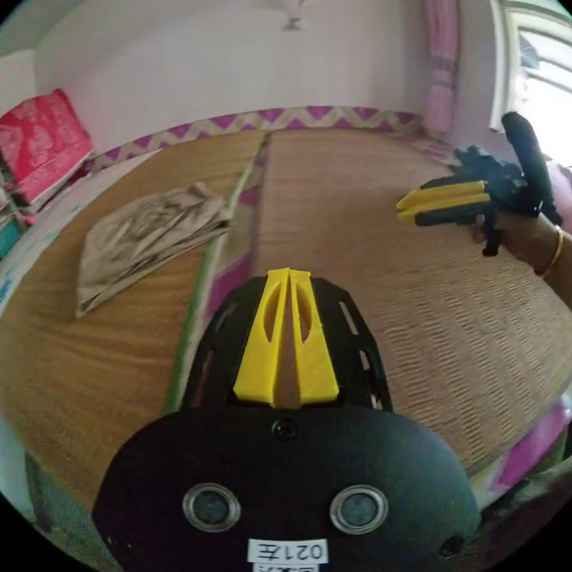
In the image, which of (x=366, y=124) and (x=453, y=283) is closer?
(x=453, y=283)

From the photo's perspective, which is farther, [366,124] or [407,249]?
[366,124]

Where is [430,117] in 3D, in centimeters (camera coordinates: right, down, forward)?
(128.9, -147.6, 119.7)

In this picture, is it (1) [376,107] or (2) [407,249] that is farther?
(1) [376,107]

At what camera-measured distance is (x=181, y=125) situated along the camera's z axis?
1.444 metres

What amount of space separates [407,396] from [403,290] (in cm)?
18.6

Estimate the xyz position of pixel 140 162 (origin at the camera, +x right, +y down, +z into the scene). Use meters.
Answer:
(-1.179, -0.955, 1.255)

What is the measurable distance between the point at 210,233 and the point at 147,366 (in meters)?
0.326

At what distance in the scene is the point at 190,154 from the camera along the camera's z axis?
1.123 metres

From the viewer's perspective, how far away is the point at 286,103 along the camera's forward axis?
4.639 ft

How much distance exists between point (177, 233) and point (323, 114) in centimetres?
187.3

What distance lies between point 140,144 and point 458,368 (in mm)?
2602

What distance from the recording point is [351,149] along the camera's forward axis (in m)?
0.980

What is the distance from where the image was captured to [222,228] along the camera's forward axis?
49.4 centimetres

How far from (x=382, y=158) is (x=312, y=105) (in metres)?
1.145

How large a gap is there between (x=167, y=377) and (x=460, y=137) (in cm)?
236.0

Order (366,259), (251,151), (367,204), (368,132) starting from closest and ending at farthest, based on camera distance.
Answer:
(366,259) < (367,204) < (251,151) < (368,132)

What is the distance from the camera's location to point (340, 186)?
2.136 ft

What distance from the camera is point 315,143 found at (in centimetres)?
108.1

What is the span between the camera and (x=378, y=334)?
294mm

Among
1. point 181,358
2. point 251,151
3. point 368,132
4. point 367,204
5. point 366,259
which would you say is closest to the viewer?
point 181,358

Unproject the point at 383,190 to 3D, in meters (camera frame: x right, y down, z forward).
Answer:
(0.336, -0.326, 0.624)

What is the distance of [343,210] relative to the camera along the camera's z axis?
542mm
